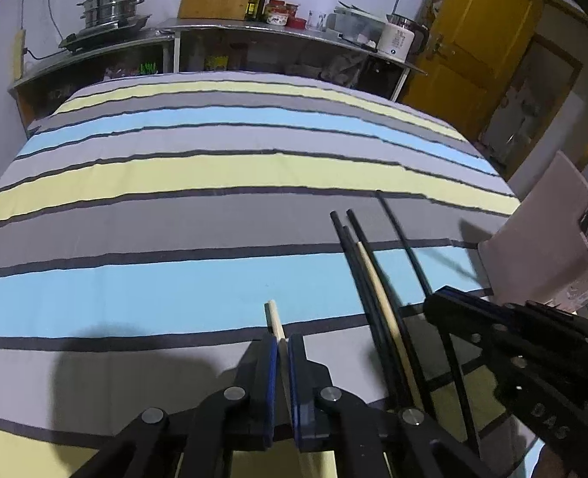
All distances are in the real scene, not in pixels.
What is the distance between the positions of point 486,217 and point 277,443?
1.094ft

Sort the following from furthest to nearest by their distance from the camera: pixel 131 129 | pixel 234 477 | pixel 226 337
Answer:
pixel 131 129 → pixel 226 337 → pixel 234 477

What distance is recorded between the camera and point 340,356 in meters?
0.130

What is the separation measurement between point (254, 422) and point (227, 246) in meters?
0.108

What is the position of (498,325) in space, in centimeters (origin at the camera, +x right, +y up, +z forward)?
(9.8, -3.7, 9.4)

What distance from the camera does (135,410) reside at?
8.8 centimetres

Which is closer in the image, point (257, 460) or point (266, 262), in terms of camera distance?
point (257, 460)

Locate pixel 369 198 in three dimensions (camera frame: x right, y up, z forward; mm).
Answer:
(64, 35, 216)

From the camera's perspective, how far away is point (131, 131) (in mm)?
213

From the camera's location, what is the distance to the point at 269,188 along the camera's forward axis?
195 millimetres

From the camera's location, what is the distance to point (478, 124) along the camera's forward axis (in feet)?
4.802

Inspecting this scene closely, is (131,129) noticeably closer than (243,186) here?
No

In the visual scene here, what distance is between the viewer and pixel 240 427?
6.2cm

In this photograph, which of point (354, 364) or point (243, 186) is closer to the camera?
point (354, 364)

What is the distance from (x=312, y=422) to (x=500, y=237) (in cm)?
24.8

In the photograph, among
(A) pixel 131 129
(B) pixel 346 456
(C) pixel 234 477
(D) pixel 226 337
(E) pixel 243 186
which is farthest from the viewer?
(A) pixel 131 129

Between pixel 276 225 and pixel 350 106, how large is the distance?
281mm

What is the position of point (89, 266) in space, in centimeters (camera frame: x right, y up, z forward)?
(-12.3, -1.2, 12.4)

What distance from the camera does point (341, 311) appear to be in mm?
147

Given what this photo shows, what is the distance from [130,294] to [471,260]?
0.885 ft

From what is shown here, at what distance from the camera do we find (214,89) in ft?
1.000

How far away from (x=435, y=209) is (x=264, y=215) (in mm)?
172

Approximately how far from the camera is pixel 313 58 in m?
1.208
